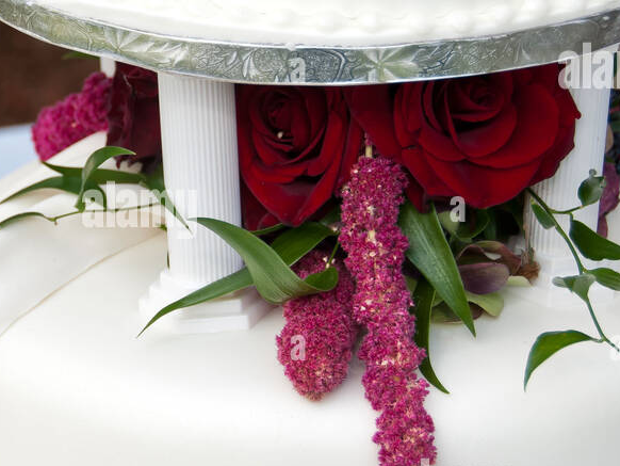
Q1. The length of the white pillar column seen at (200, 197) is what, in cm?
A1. 8.1cm

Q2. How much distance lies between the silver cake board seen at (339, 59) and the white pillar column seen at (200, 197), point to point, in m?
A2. 0.091m

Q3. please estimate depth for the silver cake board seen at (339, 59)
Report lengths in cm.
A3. 71.0cm

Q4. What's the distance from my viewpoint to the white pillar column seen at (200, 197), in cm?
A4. 78.2cm

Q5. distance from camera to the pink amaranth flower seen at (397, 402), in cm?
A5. 74.8cm

